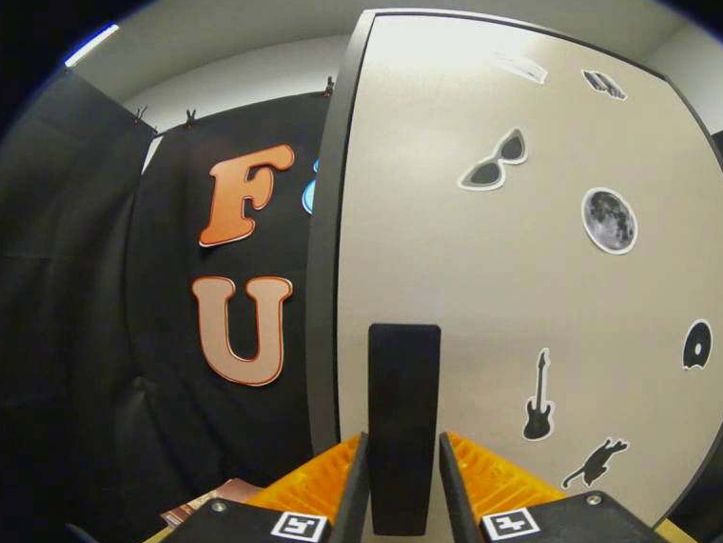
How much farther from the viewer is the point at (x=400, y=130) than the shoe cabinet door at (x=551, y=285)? Approximately 22 millimeters.
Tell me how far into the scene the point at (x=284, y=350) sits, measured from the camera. Approximately 673 millimeters.
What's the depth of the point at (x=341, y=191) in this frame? Approximately 176 millimeters.
